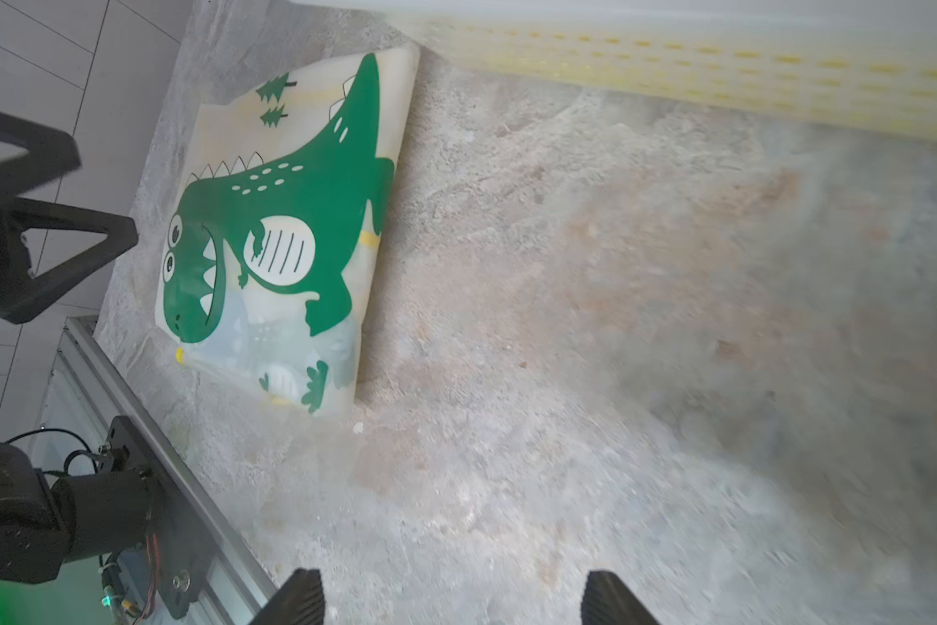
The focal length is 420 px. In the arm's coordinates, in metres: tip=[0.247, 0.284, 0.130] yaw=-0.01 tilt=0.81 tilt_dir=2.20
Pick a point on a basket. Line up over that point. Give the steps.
Basket: pixel (931, 49)
Spot straight below the gripper: (595, 494)
Offset right in the picture: about 0.091 m
Offset up in the picture: about 0.099 m
Picture right, in the arm's axes = (cos(yaw), sin(yaw)) = (cos(-0.01), sin(-0.01)) = (1.000, -0.010)
Picture up, in the arm's axes = (-sin(yaw), cos(yaw)) = (0.010, 1.000)
Move = offset right * picture right + offset up * picture up = 0.091 * (1.000, -0.010) + 0.099 * (0.010, 1.000) = (0.092, 0.098) m
New position = tip + move = (0.247, 0.284) + (0.092, 0.098) = (0.339, 0.382) m
Distance to move = sqrt(0.092^2 + 0.098^2) = 0.134 m
Lined up before moving (within 0.02 m)? 0.134 >= 0.02, so no
